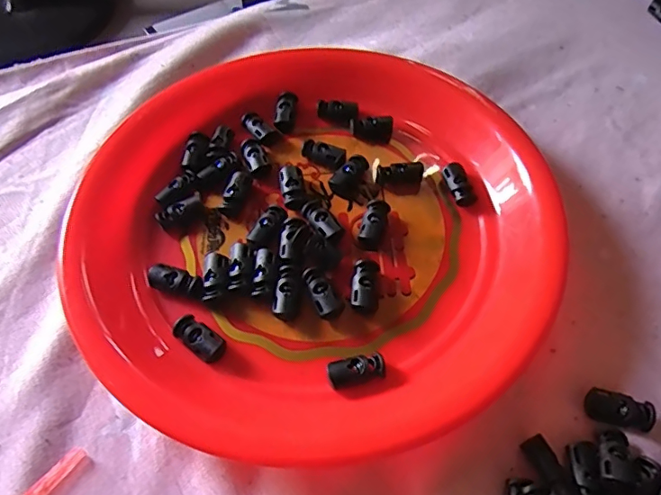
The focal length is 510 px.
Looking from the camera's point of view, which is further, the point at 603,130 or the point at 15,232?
the point at 603,130

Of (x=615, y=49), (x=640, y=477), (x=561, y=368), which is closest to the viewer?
(x=640, y=477)

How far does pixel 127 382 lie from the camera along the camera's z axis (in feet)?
0.76

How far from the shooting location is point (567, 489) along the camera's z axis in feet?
0.69

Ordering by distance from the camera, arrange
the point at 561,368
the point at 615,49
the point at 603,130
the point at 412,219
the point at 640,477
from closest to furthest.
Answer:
the point at 640,477
the point at 561,368
the point at 412,219
the point at 603,130
the point at 615,49

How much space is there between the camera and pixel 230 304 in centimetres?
26.3

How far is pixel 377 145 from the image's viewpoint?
329mm

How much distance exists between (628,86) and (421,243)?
210 mm

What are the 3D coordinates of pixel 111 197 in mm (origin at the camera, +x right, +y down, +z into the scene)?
(-125, -29, 290)

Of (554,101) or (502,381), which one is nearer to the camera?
(502,381)

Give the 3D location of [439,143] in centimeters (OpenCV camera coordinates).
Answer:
(6.9, -6.6, 32.0)

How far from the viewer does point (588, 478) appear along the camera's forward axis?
0.712 ft

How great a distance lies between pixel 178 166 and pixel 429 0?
0.25 meters

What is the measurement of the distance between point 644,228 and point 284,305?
215mm

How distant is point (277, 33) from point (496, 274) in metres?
0.25

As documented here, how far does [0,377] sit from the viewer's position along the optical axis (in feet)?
0.82

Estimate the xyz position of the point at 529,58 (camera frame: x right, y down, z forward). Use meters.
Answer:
(0.148, -0.141, 0.377)

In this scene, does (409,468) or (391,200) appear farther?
(391,200)

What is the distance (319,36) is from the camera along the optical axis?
1.278 ft

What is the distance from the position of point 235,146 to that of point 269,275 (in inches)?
3.93

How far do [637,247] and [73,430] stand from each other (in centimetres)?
31.1

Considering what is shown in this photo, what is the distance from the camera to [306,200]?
0.29 meters

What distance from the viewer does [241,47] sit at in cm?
37.7
